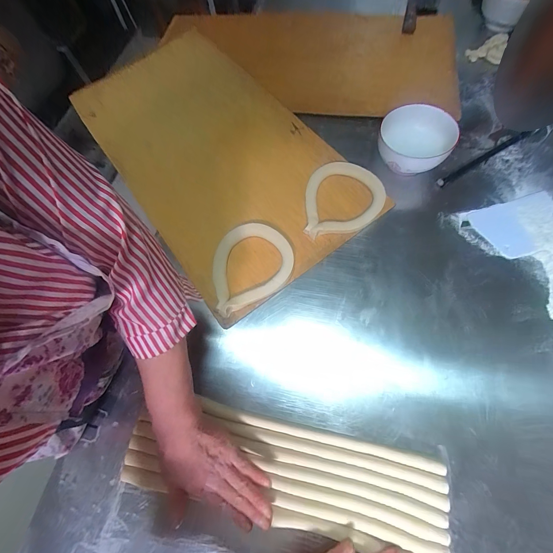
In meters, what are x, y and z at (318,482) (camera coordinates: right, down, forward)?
(0.055, 0.270, 0.363)

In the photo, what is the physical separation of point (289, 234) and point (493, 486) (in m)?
0.471

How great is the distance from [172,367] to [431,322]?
0.398 m

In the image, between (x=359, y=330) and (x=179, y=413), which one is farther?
(x=359, y=330)

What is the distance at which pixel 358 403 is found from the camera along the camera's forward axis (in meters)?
0.422

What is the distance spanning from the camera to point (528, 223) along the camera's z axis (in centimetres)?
50.9

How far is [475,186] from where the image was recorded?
1.804 ft

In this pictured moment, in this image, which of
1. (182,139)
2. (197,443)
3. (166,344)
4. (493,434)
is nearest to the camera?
(166,344)

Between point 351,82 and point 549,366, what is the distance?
825 millimetres

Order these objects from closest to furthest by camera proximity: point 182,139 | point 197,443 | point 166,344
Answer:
1. point 166,344
2. point 197,443
3. point 182,139

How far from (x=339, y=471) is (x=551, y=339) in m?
0.379

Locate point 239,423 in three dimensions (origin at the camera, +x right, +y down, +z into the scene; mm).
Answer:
(-53, 210, 398)

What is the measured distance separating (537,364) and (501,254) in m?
0.186

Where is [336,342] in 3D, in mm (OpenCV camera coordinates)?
(100, 108, 457)

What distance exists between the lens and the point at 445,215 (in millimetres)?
531

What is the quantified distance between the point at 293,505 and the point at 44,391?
0.319 m

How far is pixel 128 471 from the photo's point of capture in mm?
385

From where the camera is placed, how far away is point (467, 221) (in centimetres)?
51.7

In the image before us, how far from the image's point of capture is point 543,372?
1.359ft

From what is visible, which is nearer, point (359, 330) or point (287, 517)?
point (287, 517)

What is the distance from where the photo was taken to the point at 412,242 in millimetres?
510

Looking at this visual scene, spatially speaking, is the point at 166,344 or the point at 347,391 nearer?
the point at 166,344

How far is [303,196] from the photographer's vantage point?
0.565m
